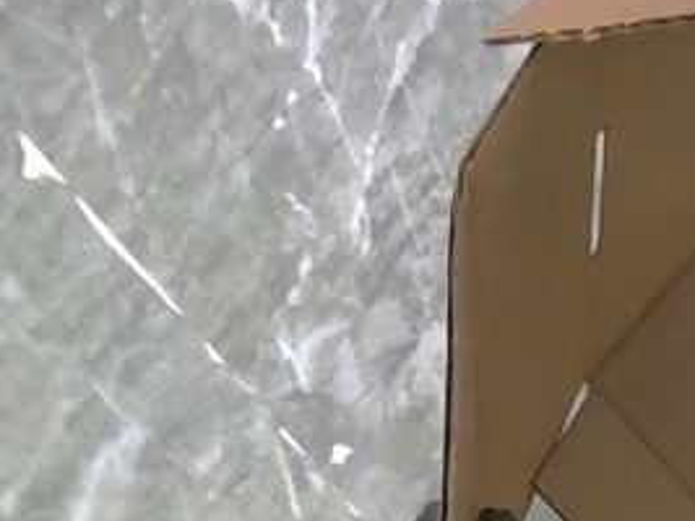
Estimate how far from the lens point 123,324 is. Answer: 356 millimetres
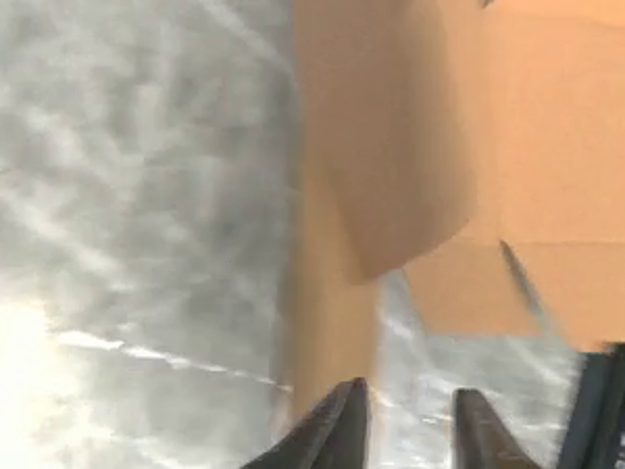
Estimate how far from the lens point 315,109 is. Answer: 319 millimetres
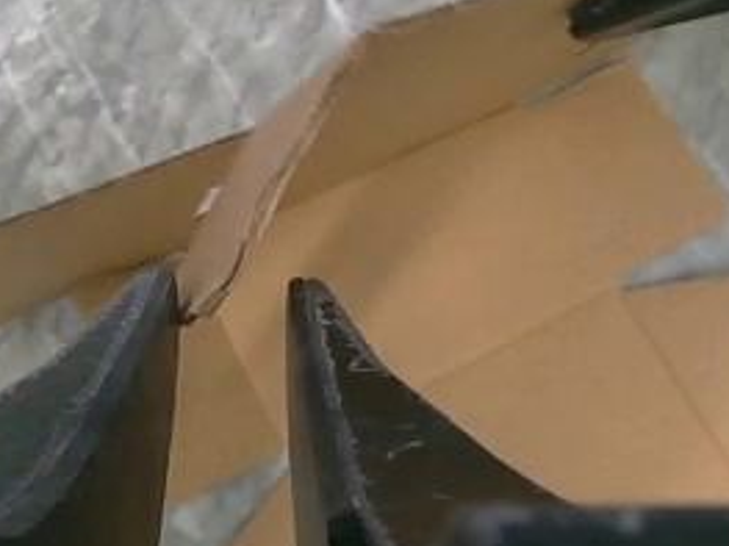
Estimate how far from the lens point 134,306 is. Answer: 129 millimetres
